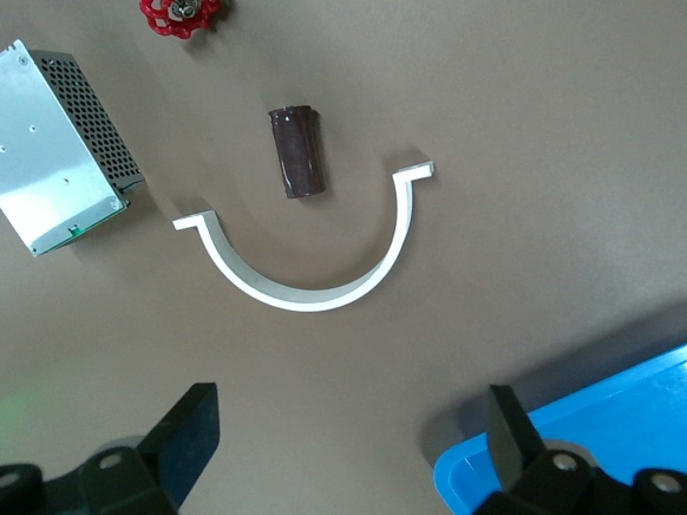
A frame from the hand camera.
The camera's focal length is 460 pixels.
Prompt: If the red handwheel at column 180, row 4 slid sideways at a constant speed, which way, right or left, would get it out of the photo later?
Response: right

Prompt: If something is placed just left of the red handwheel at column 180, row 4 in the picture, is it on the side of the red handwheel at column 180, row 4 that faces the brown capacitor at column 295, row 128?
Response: no

